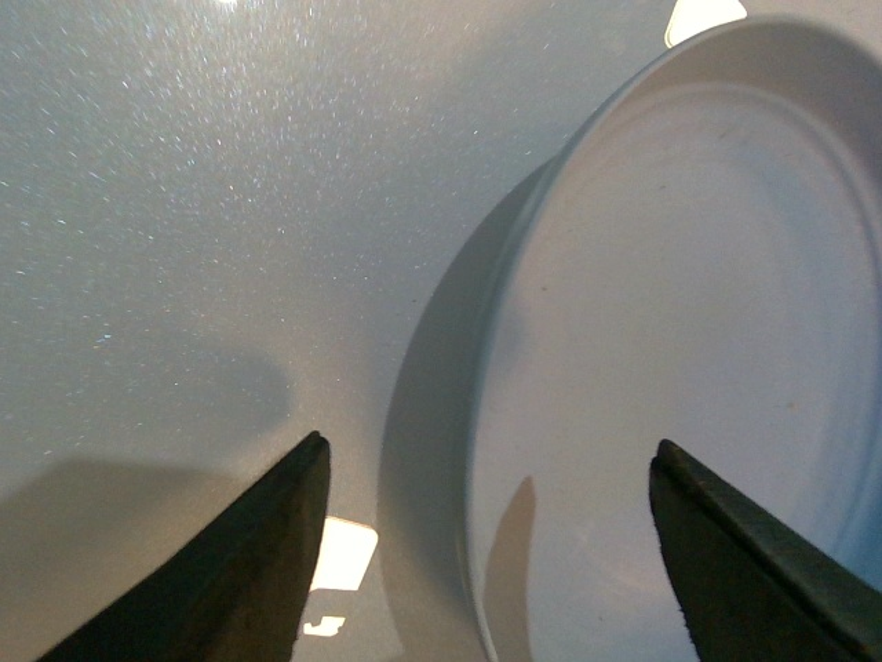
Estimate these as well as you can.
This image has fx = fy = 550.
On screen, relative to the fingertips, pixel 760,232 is higher.
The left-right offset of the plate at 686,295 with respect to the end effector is 5.9 centimetres right.
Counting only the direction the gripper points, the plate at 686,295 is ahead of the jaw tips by 6.0 centimetres.
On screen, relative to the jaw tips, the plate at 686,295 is higher.
